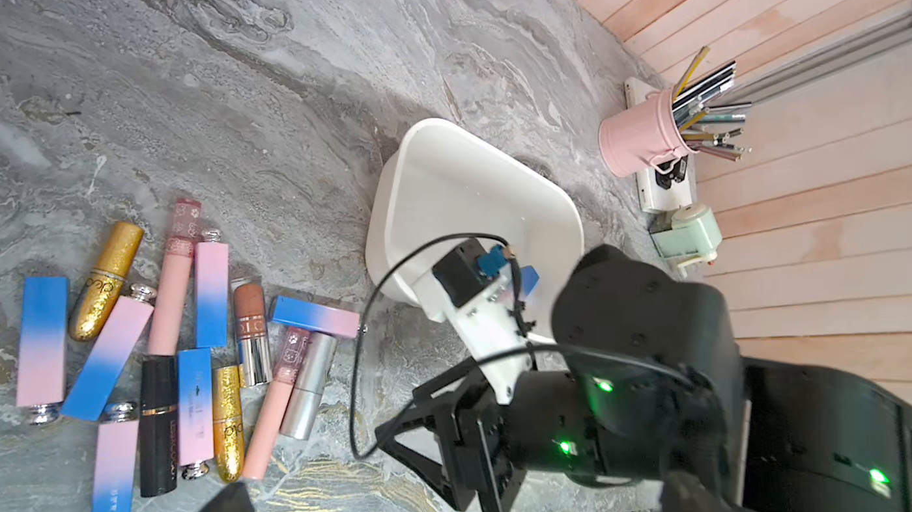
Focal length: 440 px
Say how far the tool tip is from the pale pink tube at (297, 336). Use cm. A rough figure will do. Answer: 28
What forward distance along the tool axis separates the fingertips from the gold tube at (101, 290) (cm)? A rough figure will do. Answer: 17
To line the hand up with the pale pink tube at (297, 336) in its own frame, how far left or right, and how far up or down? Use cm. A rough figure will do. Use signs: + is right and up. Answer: (-13, -13)
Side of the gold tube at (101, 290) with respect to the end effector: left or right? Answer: left
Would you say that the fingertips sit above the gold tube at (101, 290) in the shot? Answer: no
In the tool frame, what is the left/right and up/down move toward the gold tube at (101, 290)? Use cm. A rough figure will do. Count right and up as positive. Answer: (-22, -6)
